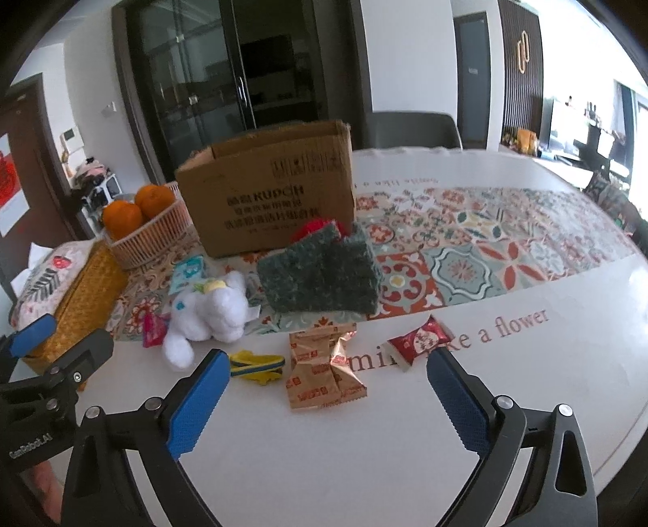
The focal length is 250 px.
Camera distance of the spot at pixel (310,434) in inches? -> 7.2 in
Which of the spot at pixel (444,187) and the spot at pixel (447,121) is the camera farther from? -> The spot at pixel (447,121)
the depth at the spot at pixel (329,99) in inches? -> 53.5 in
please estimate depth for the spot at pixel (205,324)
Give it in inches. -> 9.0 in
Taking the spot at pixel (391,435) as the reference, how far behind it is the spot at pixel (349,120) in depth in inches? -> 50.9 in
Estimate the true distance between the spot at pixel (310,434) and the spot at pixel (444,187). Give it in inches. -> 19.8 in
